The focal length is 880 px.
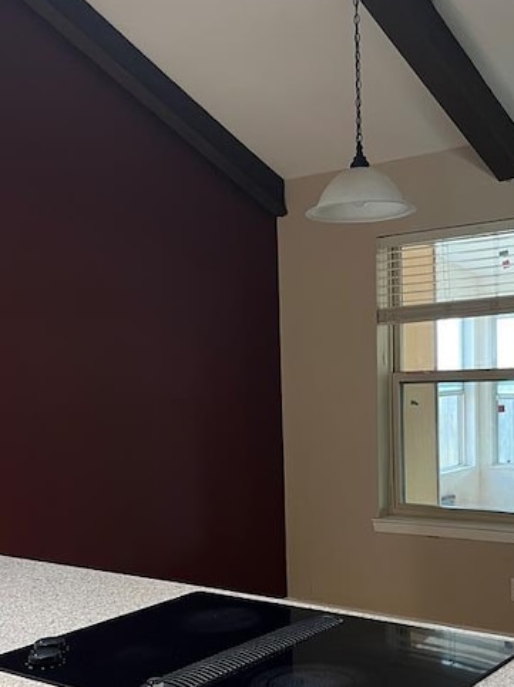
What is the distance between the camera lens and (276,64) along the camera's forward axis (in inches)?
154

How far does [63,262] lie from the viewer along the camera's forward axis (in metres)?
3.71

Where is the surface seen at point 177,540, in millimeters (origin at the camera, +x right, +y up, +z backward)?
(-381, -940, -4130)

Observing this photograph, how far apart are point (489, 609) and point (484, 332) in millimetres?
1358

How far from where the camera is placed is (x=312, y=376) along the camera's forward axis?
477 centimetres

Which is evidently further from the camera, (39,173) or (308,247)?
(308,247)

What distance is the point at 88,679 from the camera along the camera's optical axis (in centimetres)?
129

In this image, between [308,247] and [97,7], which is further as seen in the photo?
[308,247]

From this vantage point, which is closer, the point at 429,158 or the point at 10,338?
the point at 10,338

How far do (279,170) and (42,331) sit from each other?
1759 millimetres

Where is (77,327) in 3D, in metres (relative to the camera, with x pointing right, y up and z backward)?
(-0.75, 0.06, -3.74)

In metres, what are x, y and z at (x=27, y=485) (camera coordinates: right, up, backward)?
(-0.91, -0.57, -3.50)

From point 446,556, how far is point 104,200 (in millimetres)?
2352

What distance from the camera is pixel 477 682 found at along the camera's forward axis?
1.20 m

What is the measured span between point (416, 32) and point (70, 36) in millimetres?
1405

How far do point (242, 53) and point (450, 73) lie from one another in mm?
906

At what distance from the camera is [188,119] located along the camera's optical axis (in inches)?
168

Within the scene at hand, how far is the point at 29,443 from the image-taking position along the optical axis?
352cm

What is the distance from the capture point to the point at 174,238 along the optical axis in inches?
166

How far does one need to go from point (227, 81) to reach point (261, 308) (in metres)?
1.18

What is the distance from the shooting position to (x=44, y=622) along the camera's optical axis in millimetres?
1620
